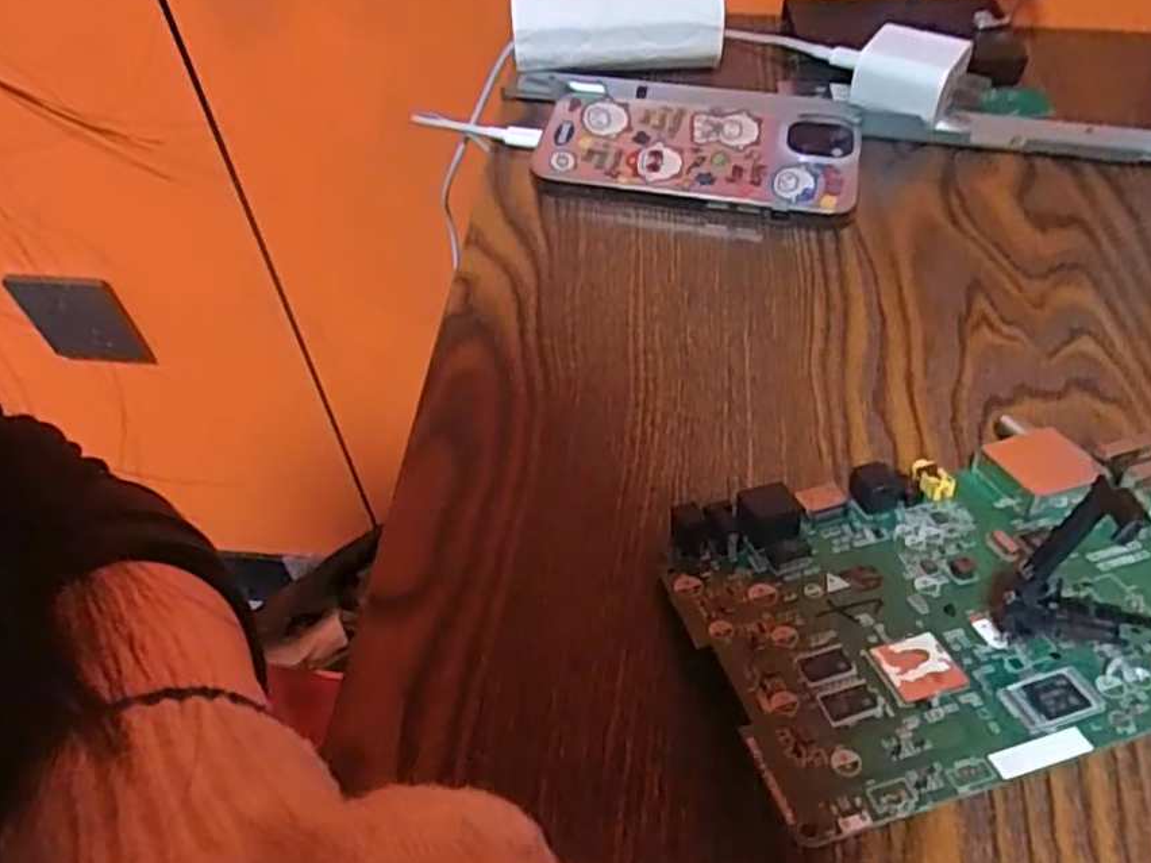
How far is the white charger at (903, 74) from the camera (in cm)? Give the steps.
Edges: (854, 60), (958, 84)
True size ≈ 4.9 cm
Size in pixels = √((958 − 854)² + (84 − 60)²) = 107 px
Focal length ≈ 810 px
Distance = focal length × true size / size in pixels = 810 × 4.9 / 107 = 37.1 cm
